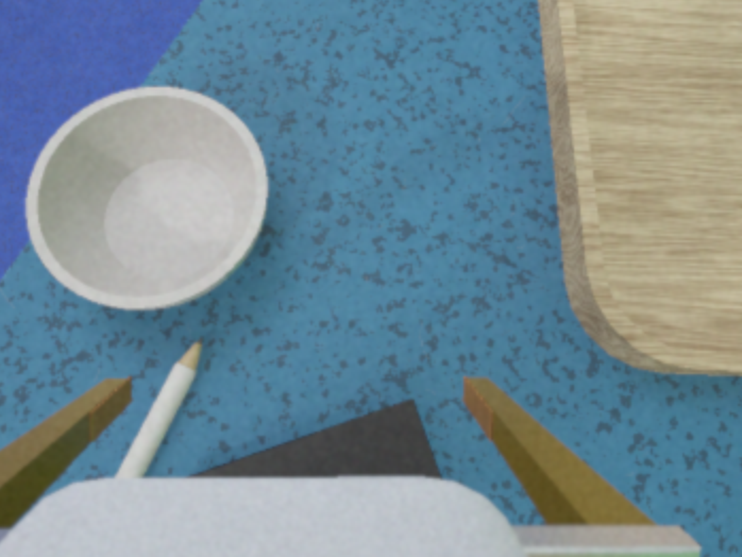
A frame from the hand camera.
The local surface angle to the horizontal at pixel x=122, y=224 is 0 degrees.
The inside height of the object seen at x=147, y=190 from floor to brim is 30 mm.
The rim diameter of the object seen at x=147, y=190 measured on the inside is 85 mm.
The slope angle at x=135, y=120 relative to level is 71 degrees.
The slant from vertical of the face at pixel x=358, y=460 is 90 degrees.
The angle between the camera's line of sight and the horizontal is 75 degrees.
